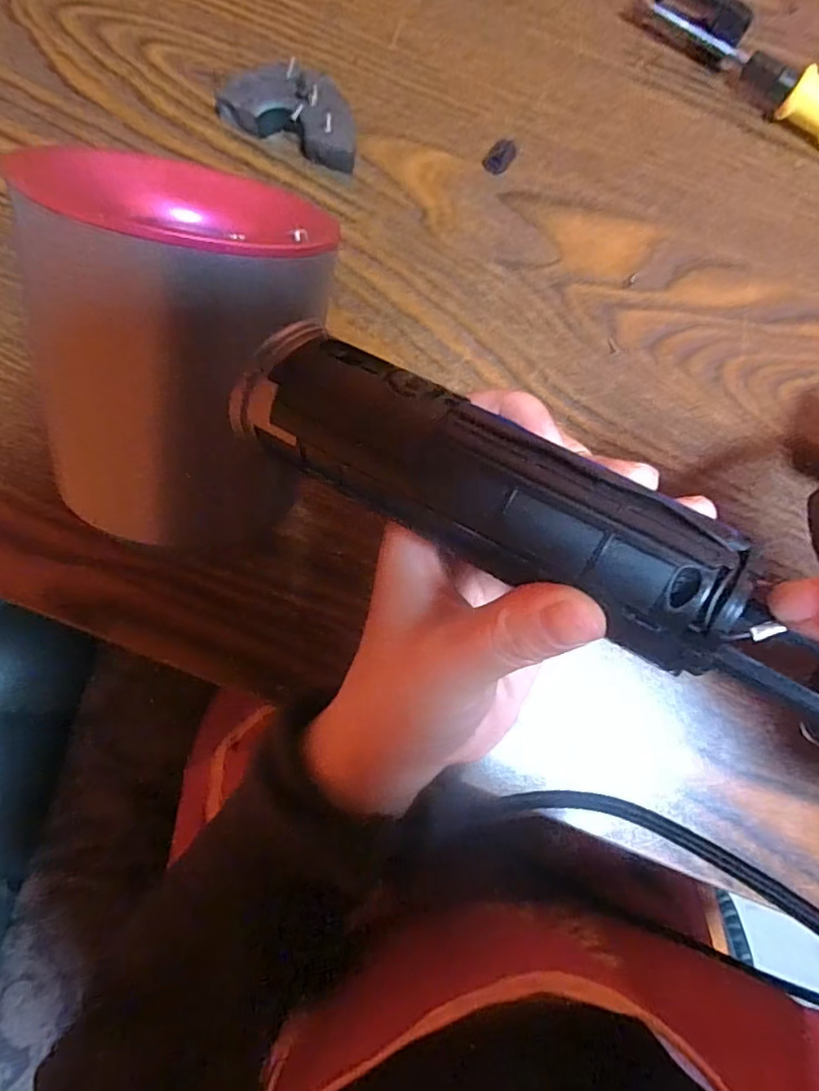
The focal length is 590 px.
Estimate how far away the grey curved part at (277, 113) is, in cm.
25.2
